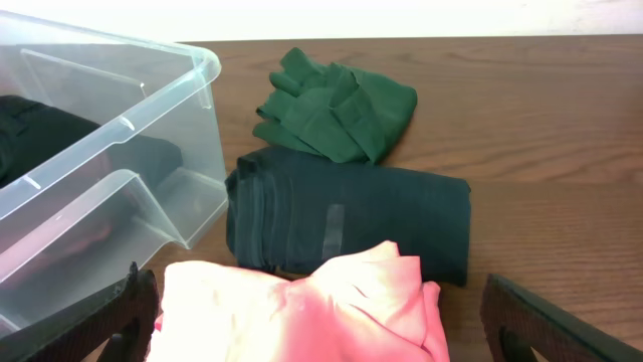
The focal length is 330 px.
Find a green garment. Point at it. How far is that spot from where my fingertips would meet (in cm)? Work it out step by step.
Where the fingertips would meet: at (317, 299), depth ≈ 9.5 cm
Green garment: at (337, 101), depth ≈ 30.2 cm
Forward = object depth − fingertip depth = 30.2 − 9.5 = 20.7 cm
Right of the fingertips ≈ 1.7 cm
Down from the fingertips ≈ -10.8 cm
Straight-line distance = √(forward² + right² + down²) = √(20.7² + 1.7² + (-10.8)²) = 23.4 cm
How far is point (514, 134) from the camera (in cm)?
35.2
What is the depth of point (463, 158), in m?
0.330
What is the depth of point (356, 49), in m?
0.525
